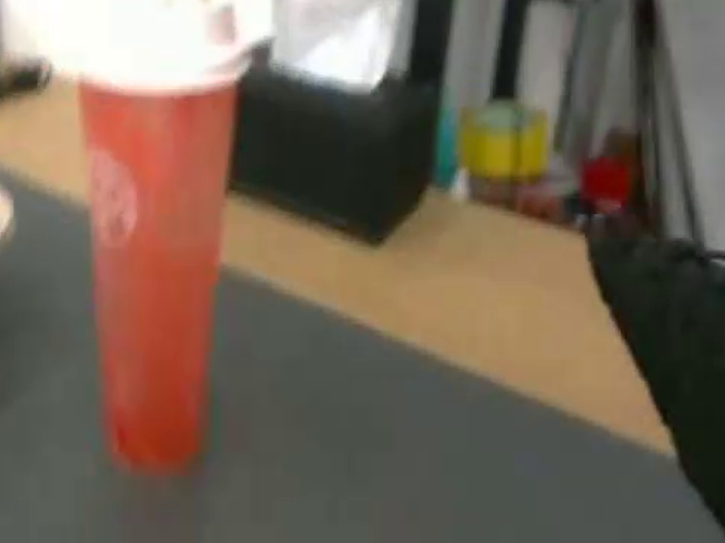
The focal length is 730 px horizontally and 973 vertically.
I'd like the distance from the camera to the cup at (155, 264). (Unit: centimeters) Looks like 34.0cm.
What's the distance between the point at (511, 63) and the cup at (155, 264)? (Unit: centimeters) My estimate is 115.1cm.
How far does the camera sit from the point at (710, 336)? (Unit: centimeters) About 10.6cm.
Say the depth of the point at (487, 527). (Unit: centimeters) Somewhere near 40.6cm.
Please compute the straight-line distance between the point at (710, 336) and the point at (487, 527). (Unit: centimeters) They're about 31.5cm apart.
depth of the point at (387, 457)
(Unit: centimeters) The point at (387, 457) sits about 43.6cm away.
